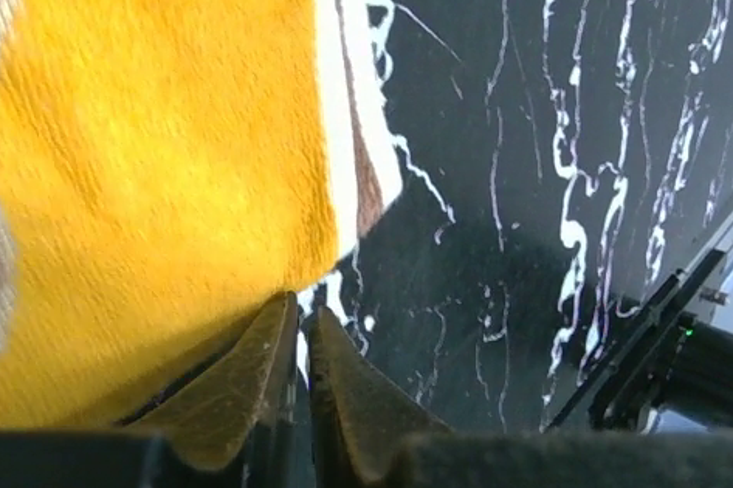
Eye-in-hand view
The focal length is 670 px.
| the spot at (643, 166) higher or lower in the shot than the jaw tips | higher |
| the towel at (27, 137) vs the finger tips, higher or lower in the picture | higher |
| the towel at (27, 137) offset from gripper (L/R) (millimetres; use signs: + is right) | -37 |
